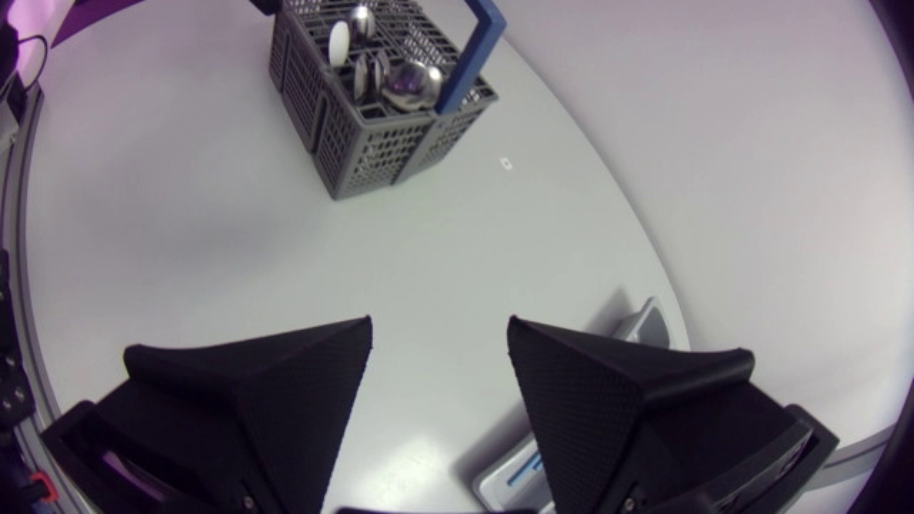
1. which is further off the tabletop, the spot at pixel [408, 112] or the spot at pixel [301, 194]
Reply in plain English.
It's the spot at pixel [408, 112].
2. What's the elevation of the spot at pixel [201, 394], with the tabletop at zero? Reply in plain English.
Its height is 218 mm.
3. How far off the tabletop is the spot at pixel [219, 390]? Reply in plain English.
It's 221 mm up.
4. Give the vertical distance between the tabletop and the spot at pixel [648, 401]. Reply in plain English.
Its height is 251 mm.
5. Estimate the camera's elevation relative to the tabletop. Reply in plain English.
The camera is at 280 mm.
